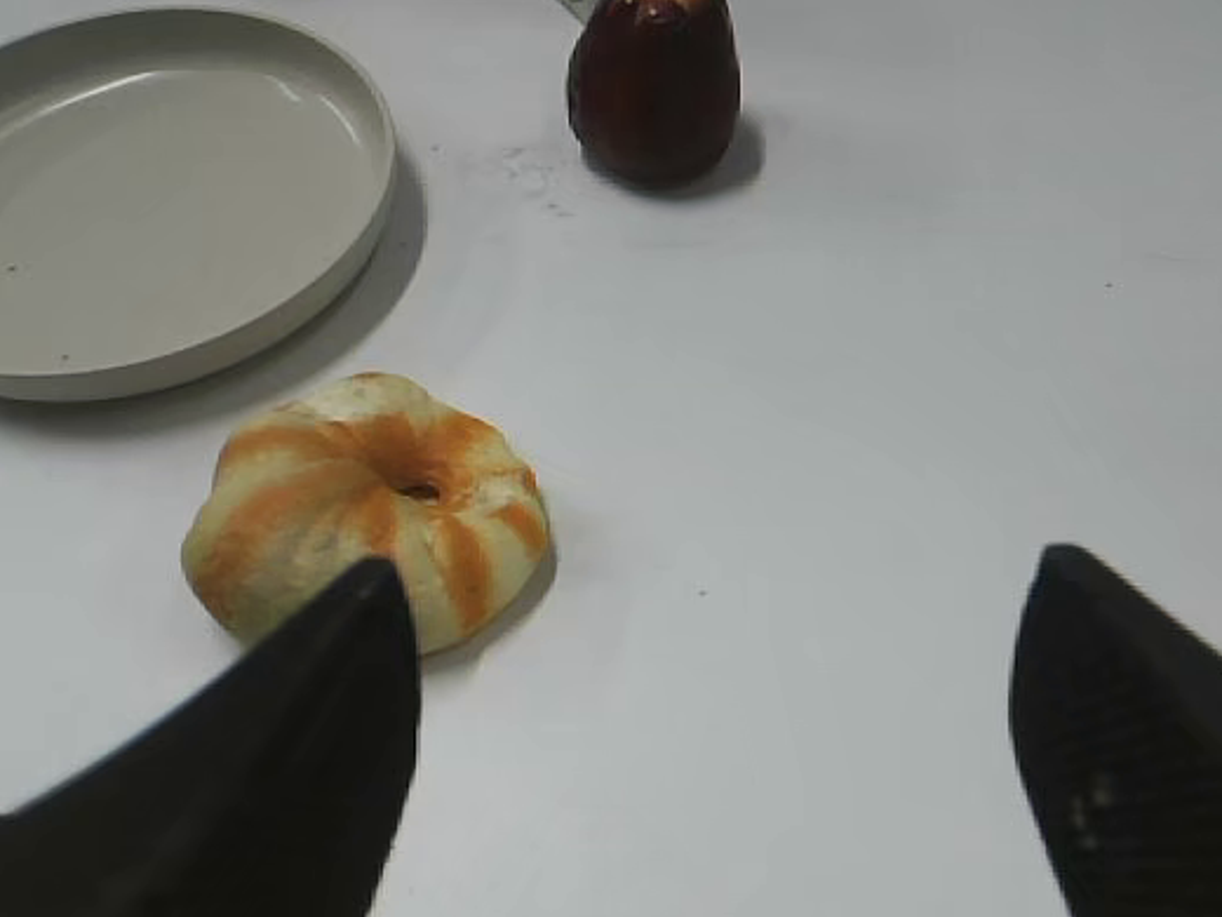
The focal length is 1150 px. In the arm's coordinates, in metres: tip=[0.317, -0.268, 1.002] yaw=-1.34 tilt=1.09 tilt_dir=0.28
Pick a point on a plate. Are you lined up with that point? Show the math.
Plate: pixel (153, 191)
Spot straight below the gripper: below the image
Offset right in the image ≈ -0.246 m
Offset up in the image ≈ 0.314 m
Image right, in the arm's axes = (cos(yaw), sin(yaw)) = (cos(-1.34), sin(-1.34)) = (0.229, -0.973)
Image up, in the arm's axes = (-sin(yaw), cos(yaw)) = (0.973, 0.229)
Move = offset right × image right + offset up × image up = -0.246 × (0.229, -0.973) + 0.314 × (0.973, 0.229) = (0.249, 0.311) m
New position = tip + move = (0.317, -0.268) + (0.249, 0.311) = (0.566, 0.043) m
Distance to move = √(0.249² + 0.311²) = 0.398 m
Lined up (within 0.02 m)? 0.398 ≥ 0.02, so no
